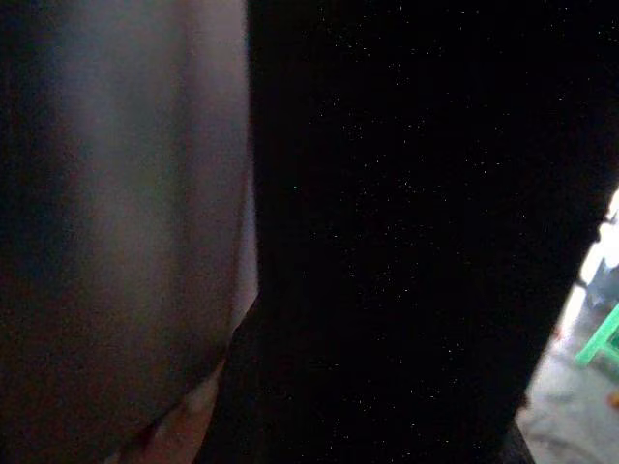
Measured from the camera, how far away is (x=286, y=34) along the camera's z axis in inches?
2.72

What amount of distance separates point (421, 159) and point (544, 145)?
0.83 inches

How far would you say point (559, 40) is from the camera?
0.063m

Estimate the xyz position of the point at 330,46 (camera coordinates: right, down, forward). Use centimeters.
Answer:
(0.4, -3.4, 7.3)

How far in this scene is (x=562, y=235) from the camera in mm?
70

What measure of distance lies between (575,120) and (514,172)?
1.3 centimetres

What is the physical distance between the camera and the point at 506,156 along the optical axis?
0.067 meters

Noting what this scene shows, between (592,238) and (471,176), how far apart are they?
2.6 cm

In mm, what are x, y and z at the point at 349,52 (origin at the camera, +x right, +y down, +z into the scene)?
(7, -33, 73)

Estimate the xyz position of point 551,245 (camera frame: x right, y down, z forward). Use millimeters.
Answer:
(43, 3, 70)

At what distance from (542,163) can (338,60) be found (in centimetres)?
4.1

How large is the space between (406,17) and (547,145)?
0.120ft

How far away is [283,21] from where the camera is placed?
0.074 m

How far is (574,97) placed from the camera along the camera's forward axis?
66 mm

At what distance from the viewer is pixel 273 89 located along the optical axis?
7.7cm

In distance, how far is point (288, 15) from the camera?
3.11 inches

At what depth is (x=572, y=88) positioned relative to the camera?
66 millimetres
